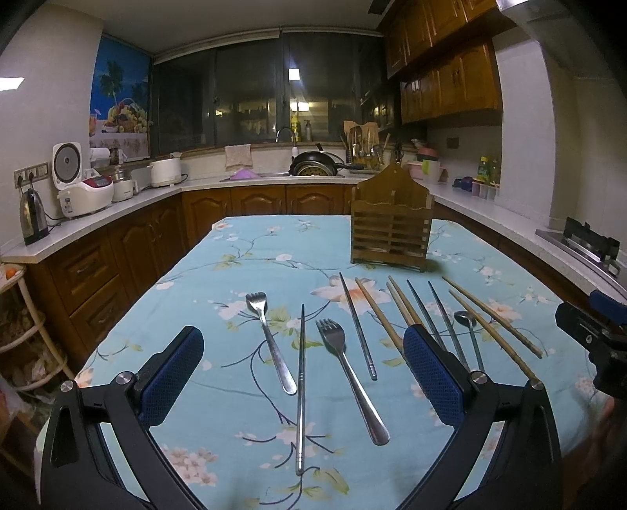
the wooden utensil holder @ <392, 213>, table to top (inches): 6.1
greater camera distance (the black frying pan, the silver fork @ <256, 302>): black frying pan
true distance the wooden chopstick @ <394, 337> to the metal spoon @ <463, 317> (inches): 4.6
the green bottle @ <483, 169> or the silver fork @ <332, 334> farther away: green bottle
